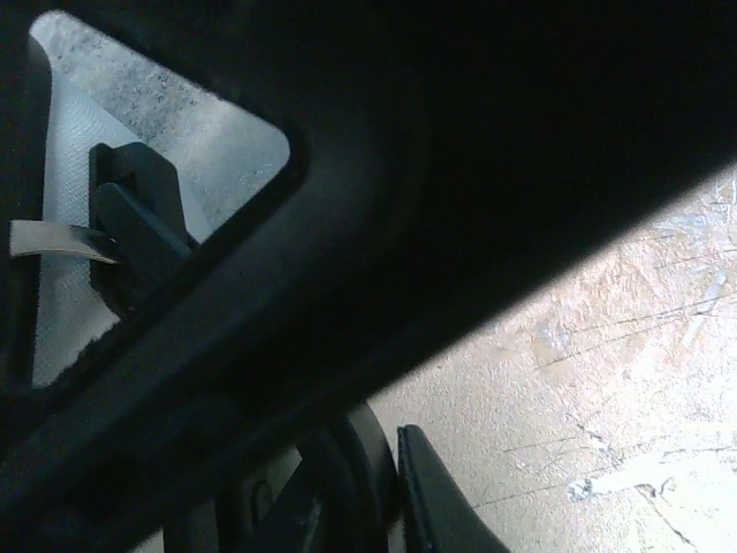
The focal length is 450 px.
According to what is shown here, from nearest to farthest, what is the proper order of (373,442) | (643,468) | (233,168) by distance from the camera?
(373,442)
(643,468)
(233,168)

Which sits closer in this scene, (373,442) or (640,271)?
(373,442)

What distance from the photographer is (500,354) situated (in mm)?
137

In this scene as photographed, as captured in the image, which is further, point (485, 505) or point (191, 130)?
point (191, 130)

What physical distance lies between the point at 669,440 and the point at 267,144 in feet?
0.584

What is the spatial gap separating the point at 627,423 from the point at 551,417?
0.064 ft

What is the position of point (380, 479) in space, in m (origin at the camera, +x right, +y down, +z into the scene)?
(0.001, 0.030, 0.067)

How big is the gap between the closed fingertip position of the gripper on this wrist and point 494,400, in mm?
53

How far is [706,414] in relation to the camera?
116mm

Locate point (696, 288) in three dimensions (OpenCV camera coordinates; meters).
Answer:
(0.092, 0.003, 0.126)

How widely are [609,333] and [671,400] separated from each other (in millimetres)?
23

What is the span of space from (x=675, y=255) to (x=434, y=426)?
8.7 cm

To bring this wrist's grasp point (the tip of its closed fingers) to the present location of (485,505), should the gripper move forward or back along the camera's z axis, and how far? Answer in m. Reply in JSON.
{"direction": "forward", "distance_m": 0.031}

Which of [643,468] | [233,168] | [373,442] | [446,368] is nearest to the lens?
[373,442]

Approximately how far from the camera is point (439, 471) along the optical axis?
0.066 meters

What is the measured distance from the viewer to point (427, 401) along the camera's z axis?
0.460 ft

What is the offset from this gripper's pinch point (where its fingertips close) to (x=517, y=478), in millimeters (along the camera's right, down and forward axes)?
(41, 23, 30)

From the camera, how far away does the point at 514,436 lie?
129 millimetres

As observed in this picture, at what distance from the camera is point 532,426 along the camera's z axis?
12.8cm

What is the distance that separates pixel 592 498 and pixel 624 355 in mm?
40

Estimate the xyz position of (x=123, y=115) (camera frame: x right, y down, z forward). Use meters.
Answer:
(-0.132, -0.086, 0.237)

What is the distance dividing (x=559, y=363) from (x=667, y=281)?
39 mm

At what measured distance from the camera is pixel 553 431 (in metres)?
0.126

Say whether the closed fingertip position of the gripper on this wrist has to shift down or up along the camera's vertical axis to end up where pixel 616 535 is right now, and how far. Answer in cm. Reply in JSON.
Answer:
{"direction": "down", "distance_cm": 3.3}

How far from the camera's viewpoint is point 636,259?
0.437ft

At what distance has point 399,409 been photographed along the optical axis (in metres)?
0.142

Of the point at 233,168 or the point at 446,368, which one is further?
the point at 233,168
